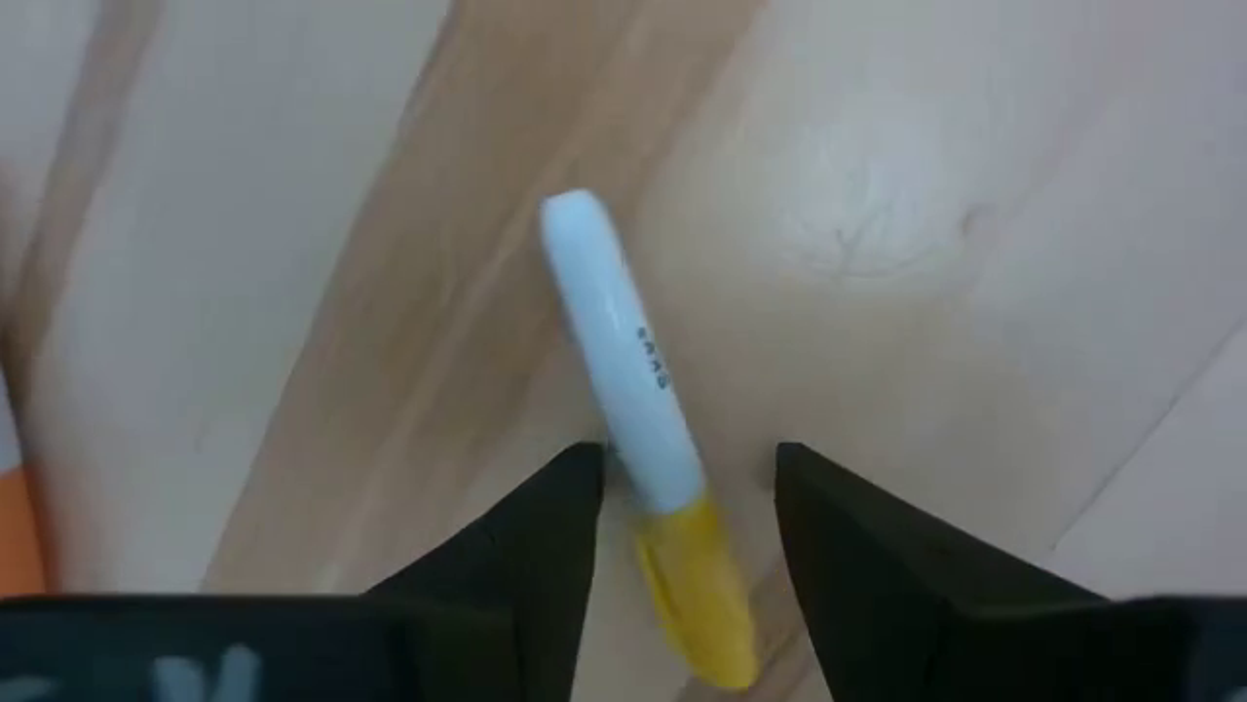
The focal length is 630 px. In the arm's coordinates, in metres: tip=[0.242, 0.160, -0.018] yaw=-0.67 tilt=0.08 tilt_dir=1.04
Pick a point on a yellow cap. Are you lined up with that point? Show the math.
Yellow cap: at (698, 593)
Spot straight below the gripper: (686, 461)
Gap right in the picture ≈ 0.000 m
Gap up in the picture ≈ -0.016 m
Picture right, in the arm's axes = (cos(yaw), sin(yaw)) = (cos(-0.67), sin(-0.67)) = (0.784, -0.621)
Picture up, in the arm's axes = (-sin(yaw), cos(yaw)) = (0.621, 0.784)
Move = gap right × picture right + gap up × picture up = 0.000 × (0.784, -0.621) + (-0.016) × (0.621, 0.784) = (-0.010, -0.013) m
New position = tip + move = (0.242, 0.160) + (-0.010, -0.013) = (0.232, 0.147) m
Length of the move = √((-0.010)² + (-0.013)²) = 0.016 m
Lined up (within 0.02 m)? 0.016 < 0.02, so yes
